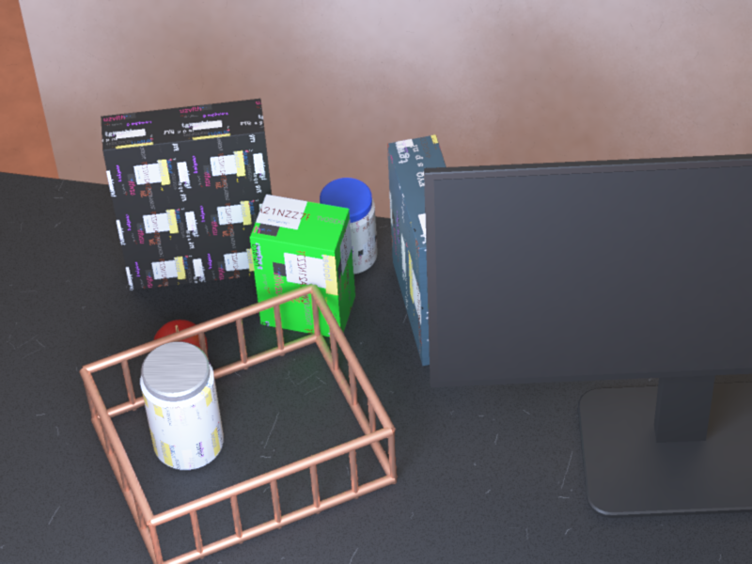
Question: Depth of the box at (x=303, y=259) from the viewer?
Answer: 8.0ft.

Question: distance camera point (x=261, y=239)
Answer: 8.0ft.

Question: Next: point (x=274, y=180) or the jar at (x=181, y=405), which is closer to the camera?
Answer: The jar at (x=181, y=405).

Question: Is point (x=630, y=309) or point (x=368, y=255) the nearer one?
Answer: Point (x=630, y=309).

Question: Can you tell how far point (x=258, y=277) is from the camera?
Answer: 8.2ft.

Question: Where along the depth axis is point (x=263, y=423), counting from the camera?
Answer: 8.1ft.

Question: Based on this photo, what's the distance between the jar at (x=181, y=405) and point (x=258, y=277)?
Answer: 0.7ft.

Question: If I'm looking through this camera, how far away is point (x=610, y=498)?
Answer: 7.8ft.

